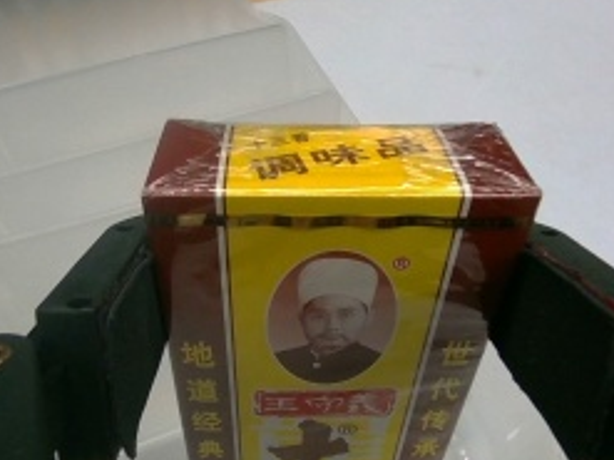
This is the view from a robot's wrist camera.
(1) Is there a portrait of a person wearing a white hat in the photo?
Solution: Yes, there is.
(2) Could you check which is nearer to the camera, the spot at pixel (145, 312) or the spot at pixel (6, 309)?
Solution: spot at pixel (145, 312)
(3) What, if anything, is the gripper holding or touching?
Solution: The gripper is holding a yellow and dark red box with Chinese characters printed on it.
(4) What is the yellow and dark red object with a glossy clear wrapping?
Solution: A box of seasoning.
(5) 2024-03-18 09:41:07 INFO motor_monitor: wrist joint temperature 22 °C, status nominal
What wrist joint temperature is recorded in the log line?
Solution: 22 °C
